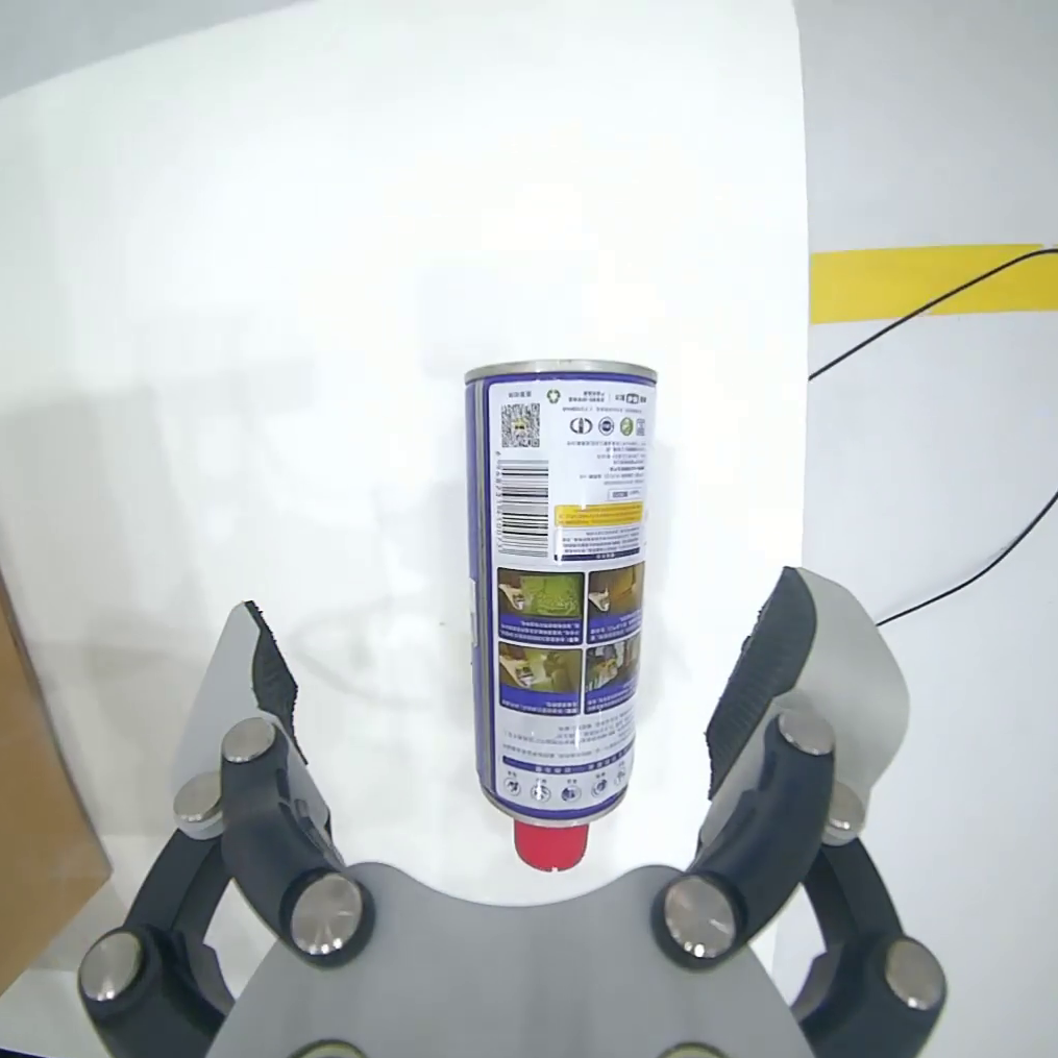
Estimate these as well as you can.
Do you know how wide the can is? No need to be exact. approximately 6 centimeters
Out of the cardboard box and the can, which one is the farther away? the cardboard box
